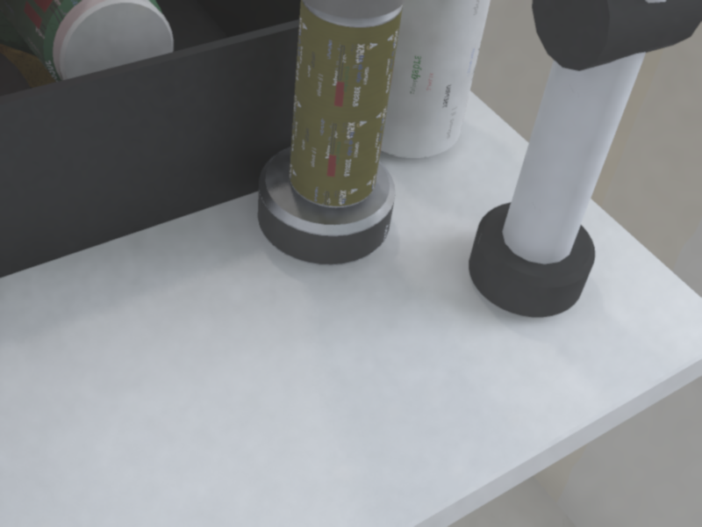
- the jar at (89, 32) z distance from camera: 549 millimetres
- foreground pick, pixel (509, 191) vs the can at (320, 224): the can at (320, 224)
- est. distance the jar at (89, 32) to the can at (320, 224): 171 millimetres
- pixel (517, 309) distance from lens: 572 millimetres
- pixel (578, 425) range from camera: 530 millimetres
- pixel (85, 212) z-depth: 563 millimetres
